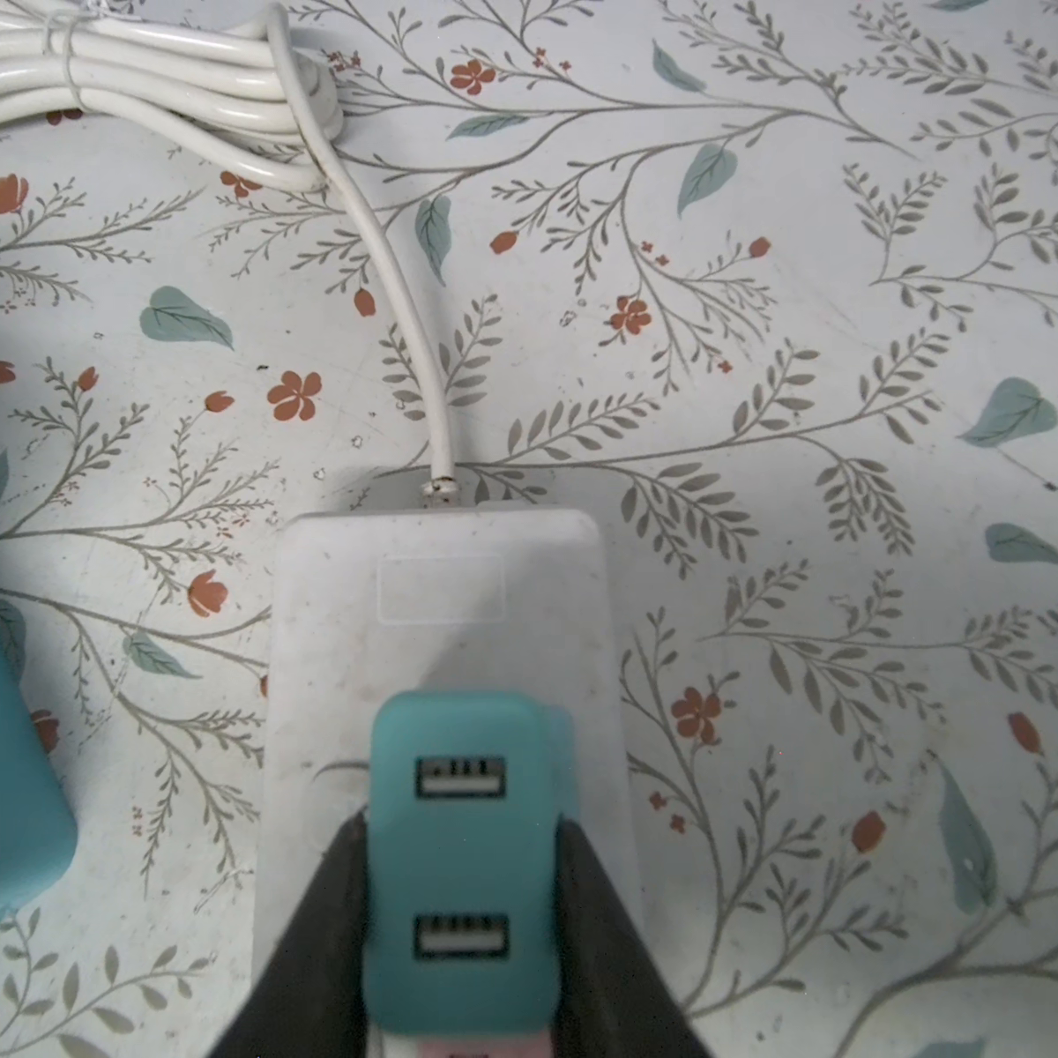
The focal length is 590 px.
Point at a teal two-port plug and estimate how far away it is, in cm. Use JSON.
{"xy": [473, 773], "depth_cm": 8.2}
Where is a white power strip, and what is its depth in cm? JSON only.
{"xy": [438, 600], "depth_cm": 13.5}
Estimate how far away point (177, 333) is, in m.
0.19
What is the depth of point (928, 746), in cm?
15.4
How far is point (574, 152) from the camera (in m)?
0.21
